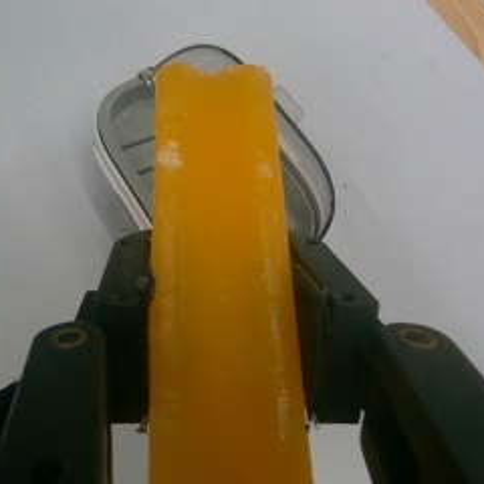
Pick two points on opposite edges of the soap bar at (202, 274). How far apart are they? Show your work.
Actual span ≈ 2.6 cm
Endpoints: (154, 274), (289, 274)
Span in the image = 289 - 154 = 135 px
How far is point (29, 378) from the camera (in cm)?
6.2
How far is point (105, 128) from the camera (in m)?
0.212
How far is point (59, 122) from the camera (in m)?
0.272
